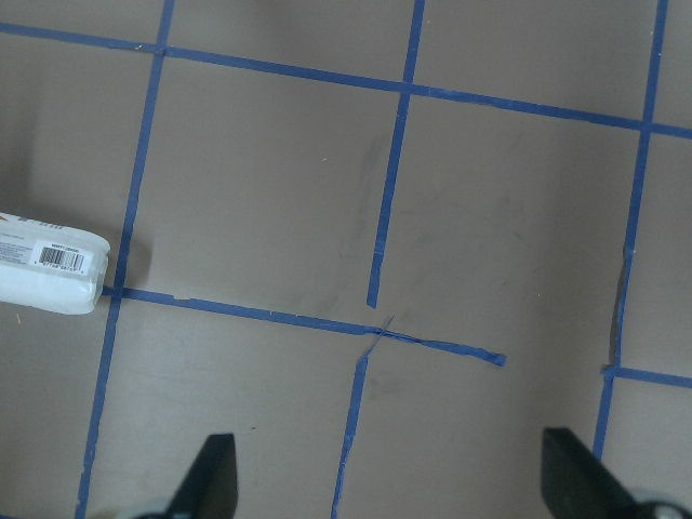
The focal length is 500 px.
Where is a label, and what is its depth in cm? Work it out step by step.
Location: (49, 254)
Endpoints: (58, 271), (63, 244)
Apparent span = √((63 − 58)² + (271 − 244)²) = 27 px
True span ≈ 2.3 cm
Distance from the camera = focal length × true span / apparent span = 500 × 2.3 / 27 = 42.6 cm
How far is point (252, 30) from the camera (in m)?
0.489
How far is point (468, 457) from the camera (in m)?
0.484
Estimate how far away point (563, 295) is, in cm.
48.6
